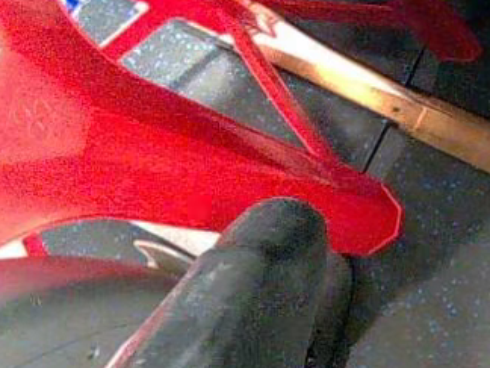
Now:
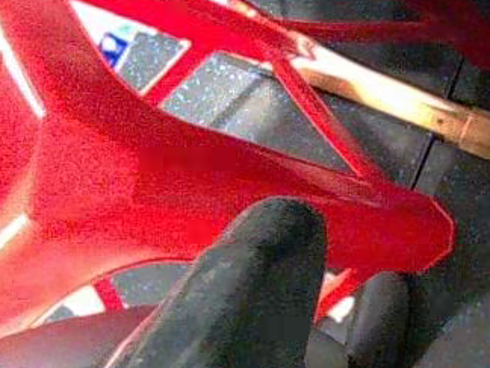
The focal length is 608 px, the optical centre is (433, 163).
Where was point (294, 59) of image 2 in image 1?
[254, 34]
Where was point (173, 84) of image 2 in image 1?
[127, 46]
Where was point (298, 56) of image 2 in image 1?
[259, 32]
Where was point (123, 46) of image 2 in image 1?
[73, 4]
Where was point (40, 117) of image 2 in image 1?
out of view
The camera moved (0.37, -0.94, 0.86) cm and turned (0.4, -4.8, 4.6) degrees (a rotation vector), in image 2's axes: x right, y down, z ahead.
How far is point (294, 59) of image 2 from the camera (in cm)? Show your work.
Same point in image 1: (254, 34)
Lens distortion: small
Corrected for the turn = (254, 34) rotated by (-0.4, 4.8, -4.6) degrees = (299, 54)
Shift in x = 299 - 294 = 5 px, too small to triangulate
Depth ≈ 72.1 cm
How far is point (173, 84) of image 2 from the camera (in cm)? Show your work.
Same point in image 1: (127, 46)
Lens distortion: small
Corrected for the turn = (127, 46) rotated by (-0.4, 4.8, -4.6) degrees = (181, 77)
Shift in x = 181 - 173 = 8 px, too small to triangulate
Depth ≈ 64.2 cm
